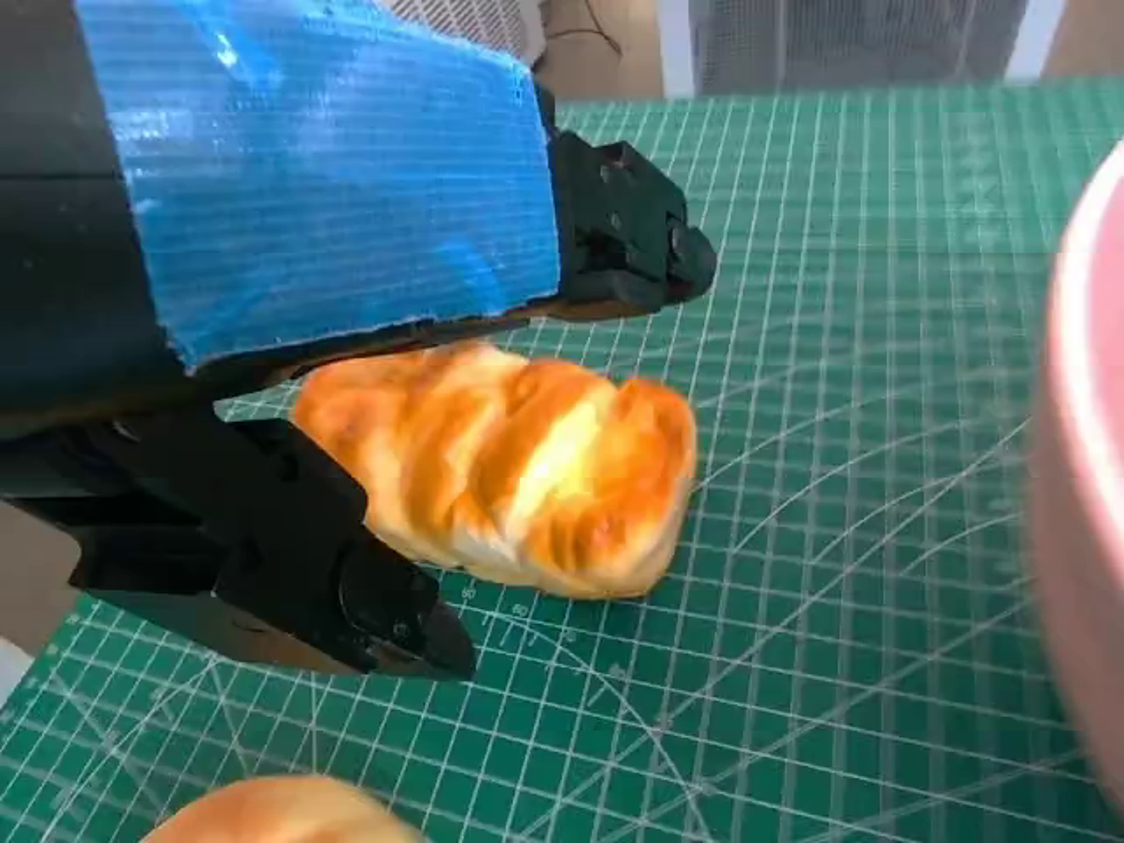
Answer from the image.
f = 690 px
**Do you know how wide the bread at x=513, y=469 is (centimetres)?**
5.6

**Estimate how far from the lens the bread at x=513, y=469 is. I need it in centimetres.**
15.5

